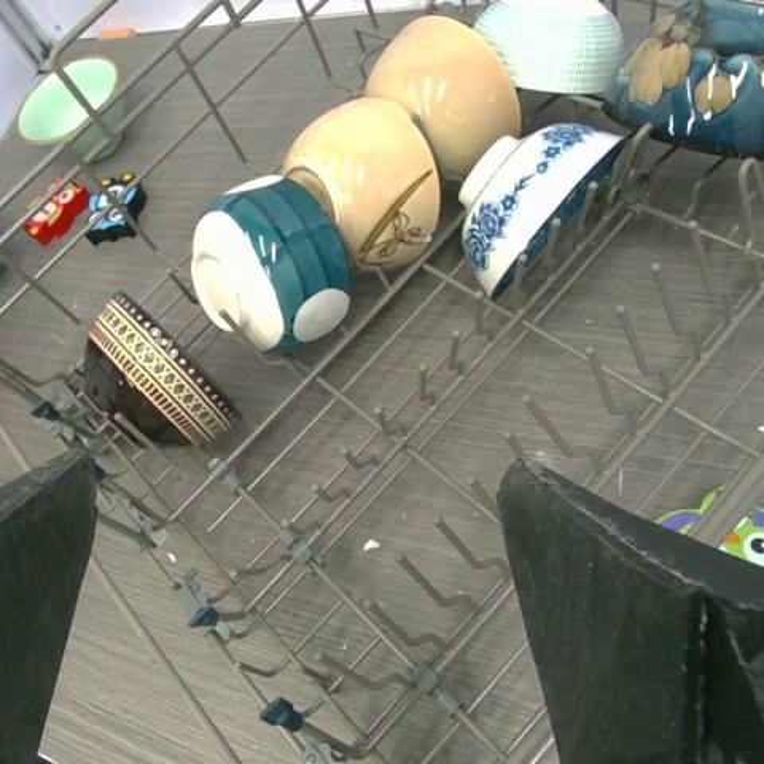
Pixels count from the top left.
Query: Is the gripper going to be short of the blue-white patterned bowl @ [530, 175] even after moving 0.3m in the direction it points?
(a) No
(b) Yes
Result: (a)
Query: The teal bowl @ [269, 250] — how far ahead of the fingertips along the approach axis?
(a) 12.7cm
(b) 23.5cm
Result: (b)
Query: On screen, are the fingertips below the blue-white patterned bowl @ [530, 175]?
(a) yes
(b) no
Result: (a)
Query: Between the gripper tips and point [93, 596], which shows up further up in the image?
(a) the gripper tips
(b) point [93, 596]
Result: (a)
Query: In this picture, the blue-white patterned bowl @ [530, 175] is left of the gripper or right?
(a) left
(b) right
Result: (b)
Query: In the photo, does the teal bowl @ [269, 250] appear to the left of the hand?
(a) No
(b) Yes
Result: (b)
